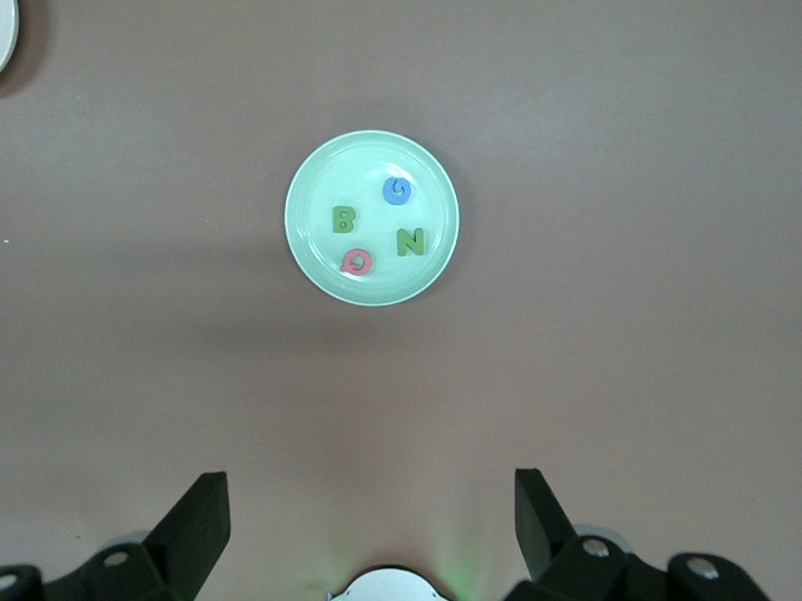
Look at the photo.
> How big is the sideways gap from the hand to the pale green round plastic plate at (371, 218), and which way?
About 2.3 centimetres left, I think.
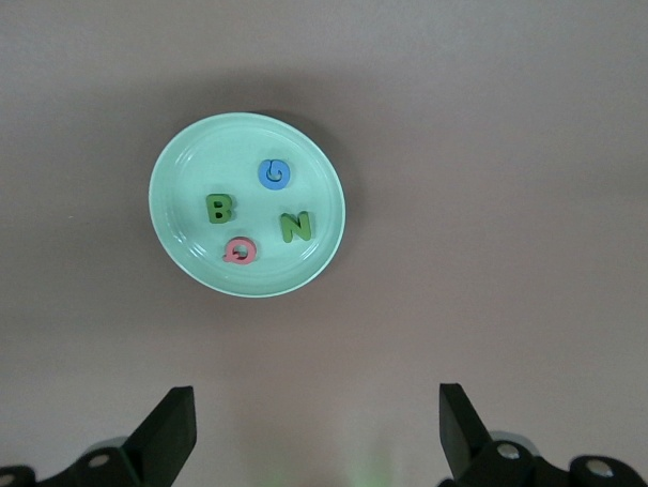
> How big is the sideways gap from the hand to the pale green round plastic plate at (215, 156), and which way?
About 11.7 centimetres left, I think.
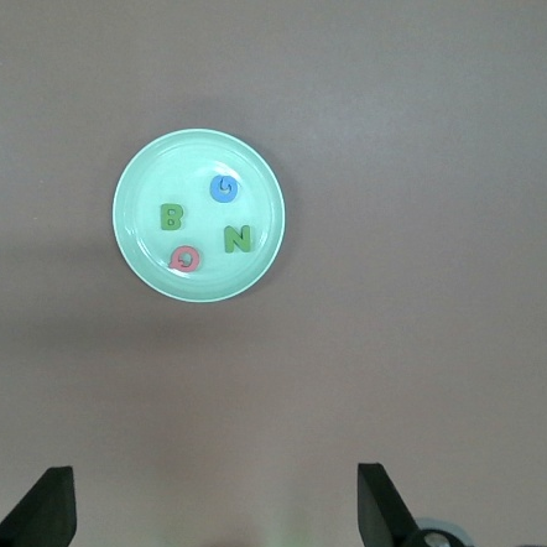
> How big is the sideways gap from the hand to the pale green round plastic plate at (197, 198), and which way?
About 4.5 centimetres left, I think.
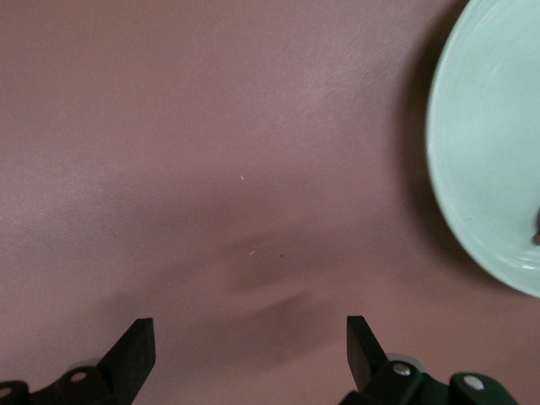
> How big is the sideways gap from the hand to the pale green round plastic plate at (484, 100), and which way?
About 13.0 centimetres right, I think.
